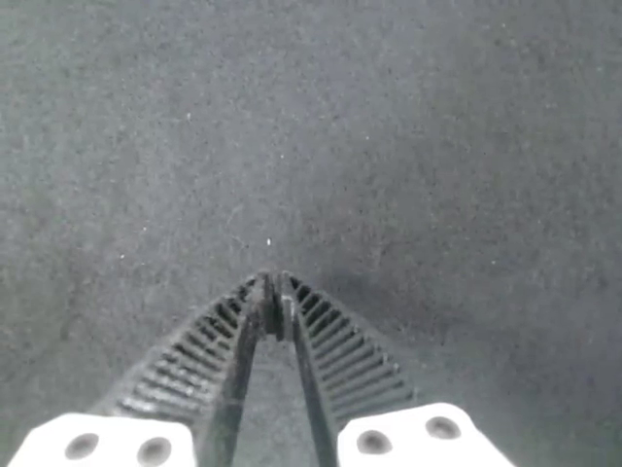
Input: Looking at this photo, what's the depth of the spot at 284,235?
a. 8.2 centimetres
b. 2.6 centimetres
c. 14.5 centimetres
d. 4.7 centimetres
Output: c.
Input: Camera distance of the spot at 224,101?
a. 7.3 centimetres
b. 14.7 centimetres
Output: b.
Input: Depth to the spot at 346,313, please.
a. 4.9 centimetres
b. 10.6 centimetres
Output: b.
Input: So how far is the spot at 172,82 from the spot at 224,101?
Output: 1.9 centimetres
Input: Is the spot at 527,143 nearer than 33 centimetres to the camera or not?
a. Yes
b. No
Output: a.
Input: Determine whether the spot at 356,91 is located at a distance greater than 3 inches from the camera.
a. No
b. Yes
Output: b.
